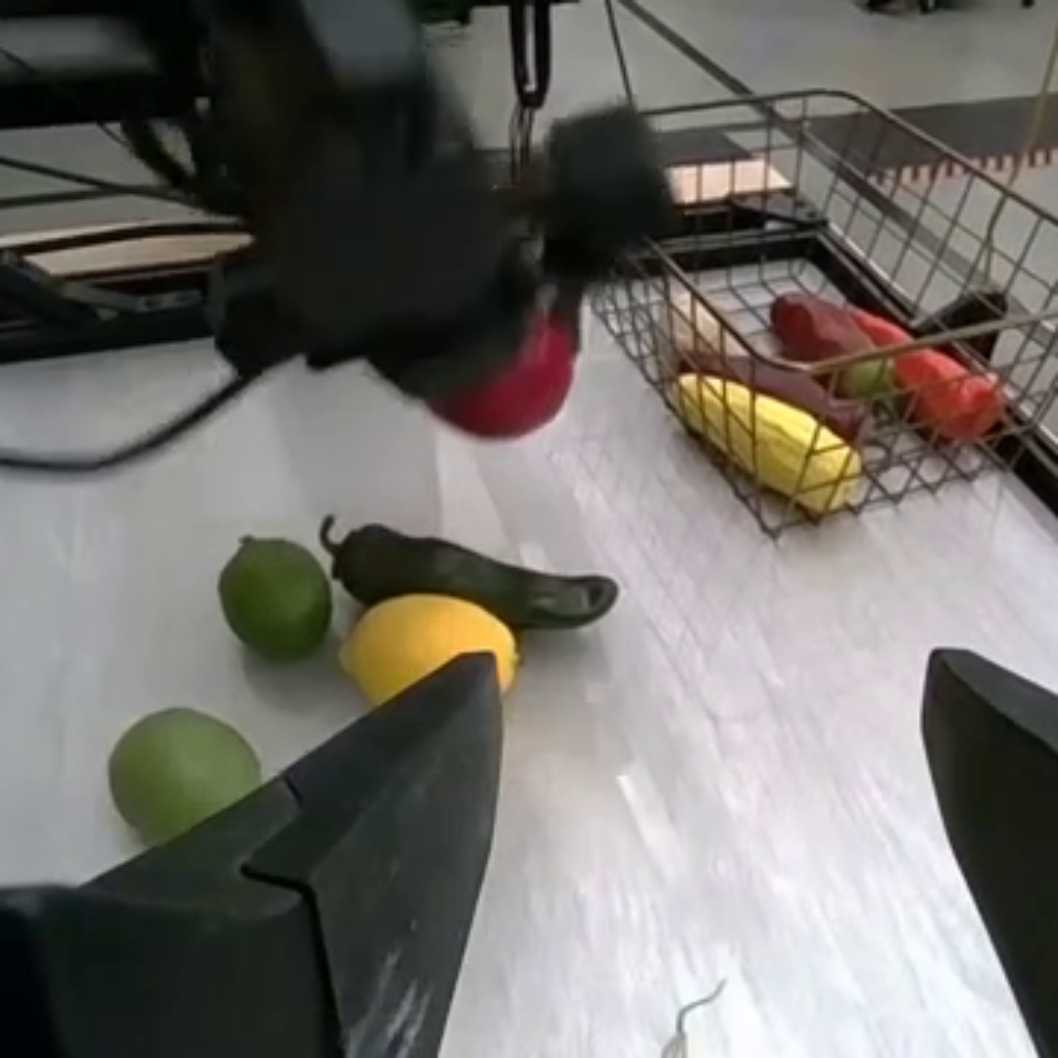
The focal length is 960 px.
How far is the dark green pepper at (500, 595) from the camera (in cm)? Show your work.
True size ≈ 12.3 cm
Opposite edges: (330, 557), (596, 617)
Size in the image = √((596 − 330)² + (617 − 557)²) = 273 px
Distance = focal length × true size ÷ size in the image = 960 × 12.3 ÷ 273 = 43.3 cm
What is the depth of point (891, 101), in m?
3.163
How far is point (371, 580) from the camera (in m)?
0.422
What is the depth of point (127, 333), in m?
0.592
